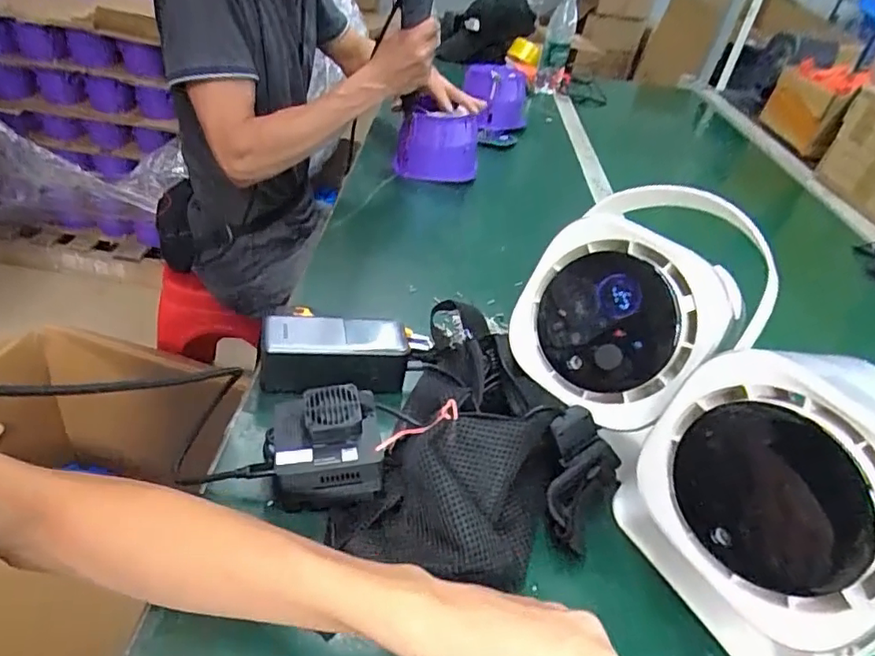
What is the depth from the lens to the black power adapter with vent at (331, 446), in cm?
43.5
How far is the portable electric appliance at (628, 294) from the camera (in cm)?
46.0
